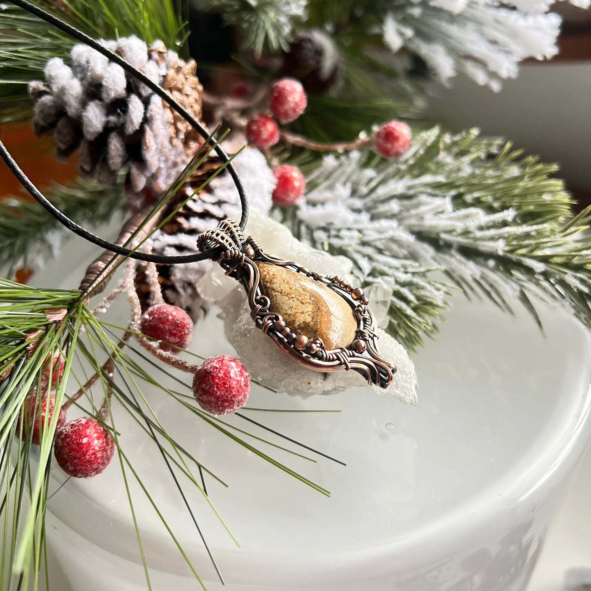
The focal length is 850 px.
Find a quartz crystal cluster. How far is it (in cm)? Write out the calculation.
Position in the image: (263, 346)
Opposite edges: (215, 266), (414, 402)
Size in pixels = √((414 − 215)² + (402 − 266)²) = 241 px
Actual size ≈ 5.9 cm
Distance = focal length × actual size / size in pixels = 850 × 5.9 / 241 = 20.8 cm
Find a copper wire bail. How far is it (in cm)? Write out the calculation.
Position in the image: (222, 237)
Opposite edges: (196, 243), (241, 233)
Size in pixels = √((241 − 196)² + (243 − 233)²) = 46 px
Actual size ≈ 1.1 cm
Distance = focal length × actual size / size in pixels = 850 × 1.1 / 46 = 20.3 cm
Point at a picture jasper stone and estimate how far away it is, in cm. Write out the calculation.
Position in the image: (308, 306)
Opposite edges: (256, 265), (353, 339)
Size in pixels = √((353 − 256)² + (339 − 265)²) = 122 px
Actual size ≈ 2.9 cm
Distance = focal length × actual size / size in pixels = 850 × 2.9 / 122 = 20.2 cm
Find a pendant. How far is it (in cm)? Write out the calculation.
Position in the image: (301, 308)
Opposite edges: (204, 232), (392, 378)
Size in pixels = √((392 − 204)² + (378 − 232)²) = 238 px
Actual size ≈ 5.6 cm
Distance = focal length × actual size / size in pixels = 850 × 5.6 / 238 = 20.0 cm
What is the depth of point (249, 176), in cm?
23.3
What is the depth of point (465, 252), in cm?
23.7
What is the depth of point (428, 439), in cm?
21.4
